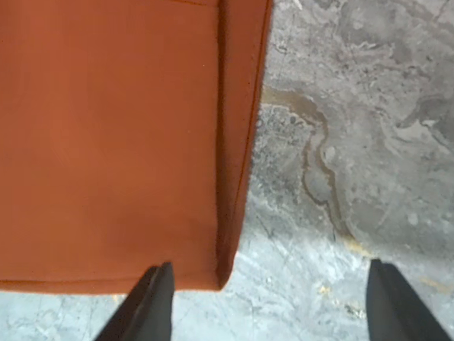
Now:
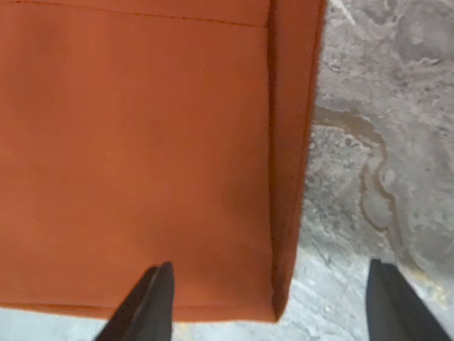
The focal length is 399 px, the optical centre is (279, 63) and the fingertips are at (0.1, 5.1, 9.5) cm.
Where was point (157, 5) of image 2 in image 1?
out of view
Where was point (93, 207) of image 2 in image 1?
[39, 182]
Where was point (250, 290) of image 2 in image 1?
[195, 262]
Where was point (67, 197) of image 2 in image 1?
[12, 172]
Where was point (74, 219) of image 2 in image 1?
[19, 194]
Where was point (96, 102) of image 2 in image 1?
[44, 75]
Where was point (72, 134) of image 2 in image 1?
[18, 108]
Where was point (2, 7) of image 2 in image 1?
out of view
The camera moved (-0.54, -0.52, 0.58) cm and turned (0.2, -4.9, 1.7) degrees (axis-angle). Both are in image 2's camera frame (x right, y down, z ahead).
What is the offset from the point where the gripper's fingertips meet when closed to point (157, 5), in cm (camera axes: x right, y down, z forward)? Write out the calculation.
In image 1: out of view, so can't triangulate
Estimated depth ≈ 12.1 cm
Right of the camera = (x - centre x) · depth / focal length = (157 - 279) · 12.1 / 399 = -3.7 cm
Down from the camera = (y - centre y) · depth / focal length = (5 - 63) · 12.1 / 399 = -1.8 cm
From the fingertips = (right, down, depth) - fingertips = (-3.7, -1.8, 12.1) - (0.1, 5.1, 9.5) = (-3.8, -6.9, 2.6) cm
Between the fingers? no
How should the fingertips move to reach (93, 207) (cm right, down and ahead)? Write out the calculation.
In image 1: (39, 182)
Lens distortion: small, but non-square pixels can throw off triangulation
Estimated depth ≈ 13.2 cm
Right of the camera ≈ -6.1 cm
Down from the camera ≈ 4.4 cm
From the fingertips = (right, down, depth) - fingertips = (-6.1, 4.4, 13.2) - (0.1, 5.1, 9.5) = (-6.2, -0.7, 3.7) cm
Between the fingers? no
